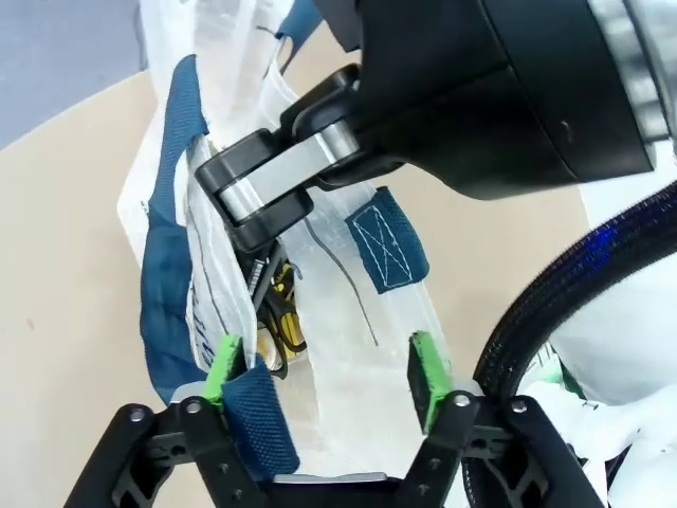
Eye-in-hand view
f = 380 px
Out of the spot at (x=56, y=440) and the spot at (x=469, y=293), the one further from the camera is the spot at (x=469, y=293).
Between the spot at (x=56, y=440) and the spot at (x=107, y=224), the distance is 257 millimeters.
In this image, the depth of the spot at (x=443, y=465) is roughly 83 millimeters.
The direct distance between the spot at (x=42, y=225) and the spot at (x=418, y=489) works out to 420 millimeters.
From the viewpoint, the spot at (x=42, y=225) is farther than the spot at (x=418, y=489) by approximately 243 millimeters.
The straight-line distance between the spot at (x=19, y=271) and the spot at (x=469, y=293) is 552 millimeters.
The spot at (x=19, y=271) is at a depth of 309 millimeters.
